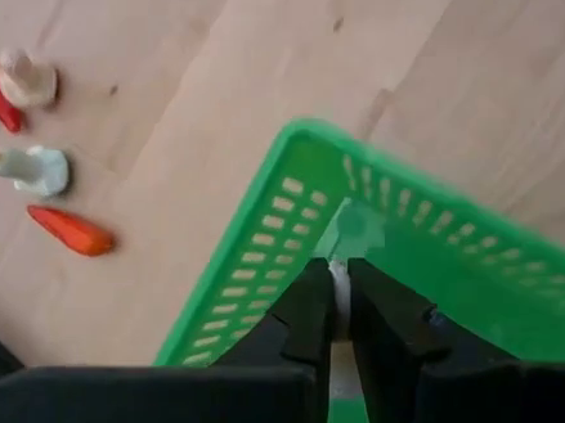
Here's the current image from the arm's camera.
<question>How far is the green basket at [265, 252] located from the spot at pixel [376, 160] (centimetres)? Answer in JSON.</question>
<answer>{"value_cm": 5.4}</answer>
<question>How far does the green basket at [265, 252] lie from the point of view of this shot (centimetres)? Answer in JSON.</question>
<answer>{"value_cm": 14.8}</answer>
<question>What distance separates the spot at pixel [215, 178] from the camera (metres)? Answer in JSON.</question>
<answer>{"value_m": 0.193}</answer>
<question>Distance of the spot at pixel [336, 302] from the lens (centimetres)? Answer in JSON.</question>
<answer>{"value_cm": 9.3}</answer>
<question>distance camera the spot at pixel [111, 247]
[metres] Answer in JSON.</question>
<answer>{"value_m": 0.208}</answer>
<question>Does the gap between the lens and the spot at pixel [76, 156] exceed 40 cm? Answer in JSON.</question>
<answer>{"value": false}</answer>
